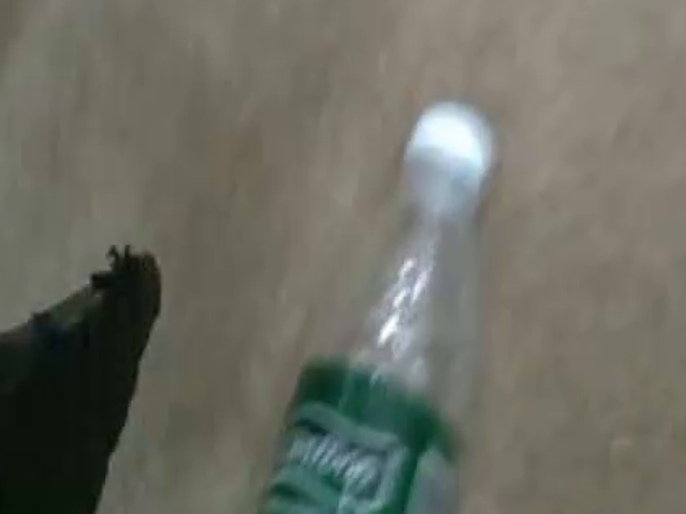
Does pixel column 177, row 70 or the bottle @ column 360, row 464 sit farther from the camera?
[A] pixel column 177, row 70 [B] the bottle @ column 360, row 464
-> A
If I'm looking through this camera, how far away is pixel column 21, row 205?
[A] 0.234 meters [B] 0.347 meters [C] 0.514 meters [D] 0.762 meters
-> B
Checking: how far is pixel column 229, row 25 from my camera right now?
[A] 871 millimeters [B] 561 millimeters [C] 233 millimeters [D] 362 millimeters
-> D
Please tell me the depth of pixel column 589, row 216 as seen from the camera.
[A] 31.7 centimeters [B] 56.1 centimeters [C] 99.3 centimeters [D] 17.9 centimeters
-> A
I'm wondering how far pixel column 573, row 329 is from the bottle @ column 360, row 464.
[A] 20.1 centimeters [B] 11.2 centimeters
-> B
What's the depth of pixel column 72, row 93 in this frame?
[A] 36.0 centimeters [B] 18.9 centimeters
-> A
